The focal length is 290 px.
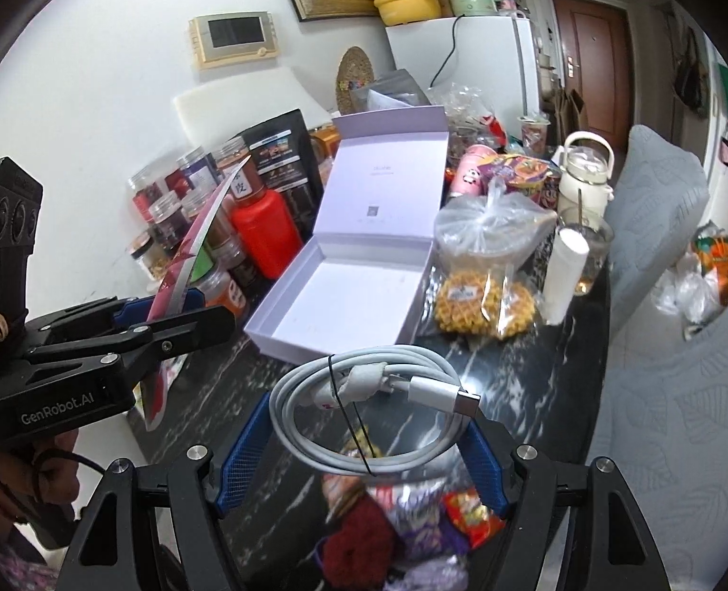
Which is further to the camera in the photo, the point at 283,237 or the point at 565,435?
the point at 283,237

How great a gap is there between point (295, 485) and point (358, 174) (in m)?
0.498

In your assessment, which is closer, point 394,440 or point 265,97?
point 394,440

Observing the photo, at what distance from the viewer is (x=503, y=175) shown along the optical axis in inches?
17.35

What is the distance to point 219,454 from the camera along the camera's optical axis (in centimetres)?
6.8

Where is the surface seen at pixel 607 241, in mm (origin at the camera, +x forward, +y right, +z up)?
(276, 312, 75)

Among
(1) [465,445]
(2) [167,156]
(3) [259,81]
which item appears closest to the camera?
(1) [465,445]

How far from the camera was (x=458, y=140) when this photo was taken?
0.628 meters

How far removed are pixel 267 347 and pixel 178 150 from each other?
46.4cm

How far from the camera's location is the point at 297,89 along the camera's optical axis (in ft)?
2.032

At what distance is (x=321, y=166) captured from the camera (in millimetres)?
645

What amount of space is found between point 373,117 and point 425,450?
0.548m

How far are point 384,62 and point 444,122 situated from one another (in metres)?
0.719

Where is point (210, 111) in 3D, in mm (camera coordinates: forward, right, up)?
(487, -335, 411)

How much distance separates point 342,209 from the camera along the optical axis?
0.501 m

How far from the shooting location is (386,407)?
1.076ft

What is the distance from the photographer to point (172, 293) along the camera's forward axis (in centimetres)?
11.2
